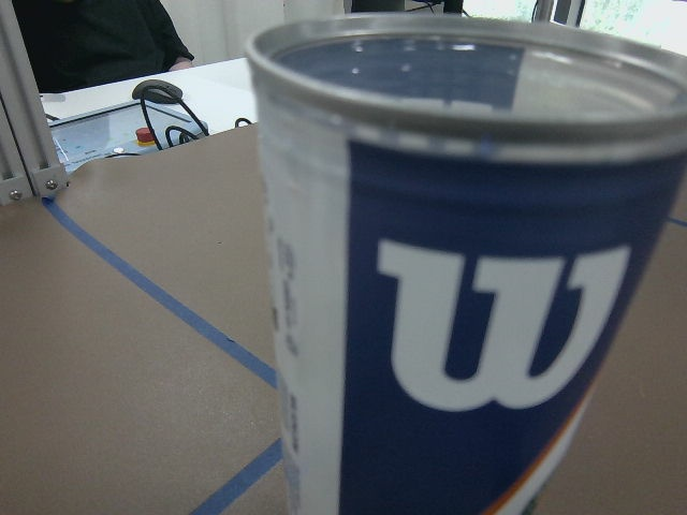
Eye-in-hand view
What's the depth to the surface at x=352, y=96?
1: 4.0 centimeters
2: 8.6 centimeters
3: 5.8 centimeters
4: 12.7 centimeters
3
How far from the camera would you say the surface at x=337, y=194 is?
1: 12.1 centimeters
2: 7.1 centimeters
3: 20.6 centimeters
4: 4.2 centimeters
2
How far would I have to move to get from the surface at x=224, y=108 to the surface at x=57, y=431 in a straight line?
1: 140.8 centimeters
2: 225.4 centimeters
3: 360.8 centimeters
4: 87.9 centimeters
4
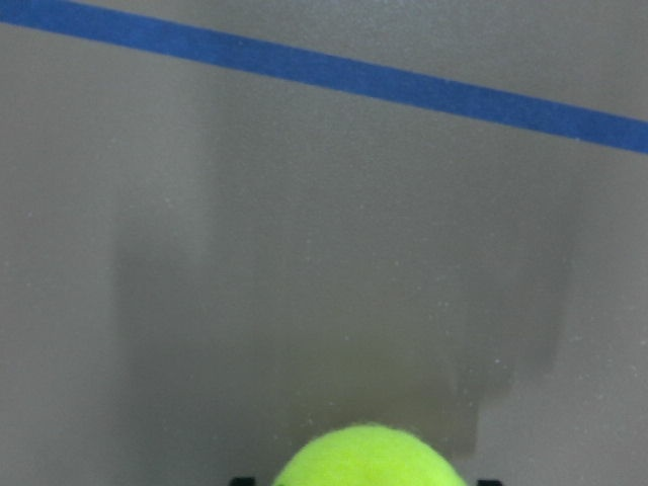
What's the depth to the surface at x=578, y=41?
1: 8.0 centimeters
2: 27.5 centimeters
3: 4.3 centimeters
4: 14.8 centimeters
4
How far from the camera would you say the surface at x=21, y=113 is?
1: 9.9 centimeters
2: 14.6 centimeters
2
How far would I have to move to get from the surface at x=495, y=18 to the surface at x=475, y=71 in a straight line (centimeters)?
1.7 centimeters
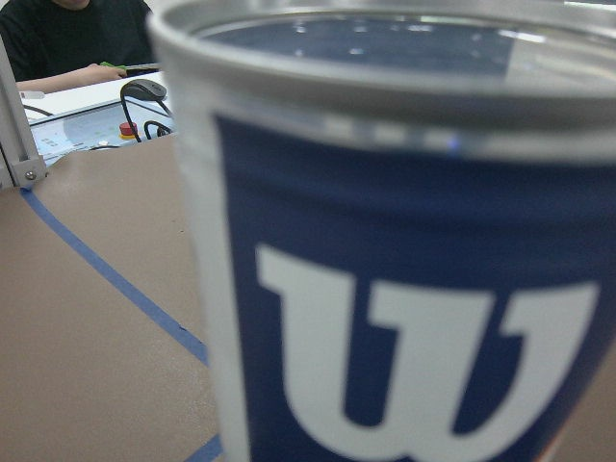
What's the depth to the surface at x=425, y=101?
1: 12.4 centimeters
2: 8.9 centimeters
1
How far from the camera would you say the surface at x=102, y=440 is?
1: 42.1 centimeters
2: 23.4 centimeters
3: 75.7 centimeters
2
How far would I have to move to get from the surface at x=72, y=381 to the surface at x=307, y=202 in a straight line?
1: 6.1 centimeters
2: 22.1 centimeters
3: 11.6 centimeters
2
